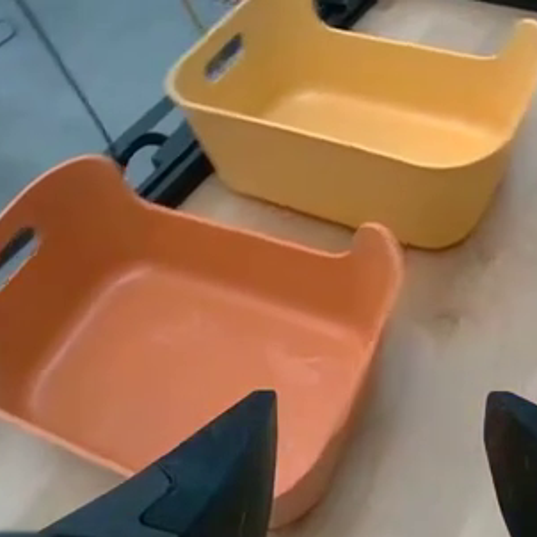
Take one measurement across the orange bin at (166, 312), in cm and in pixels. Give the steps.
Actual size ≈ 13.8 cm
Edges: (97, 463), (183, 214)
Size in pixels = √((183 - 97)² + (463 - 214)²) = 263 px
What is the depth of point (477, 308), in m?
0.321
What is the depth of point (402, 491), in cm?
26.9
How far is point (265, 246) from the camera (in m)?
0.299
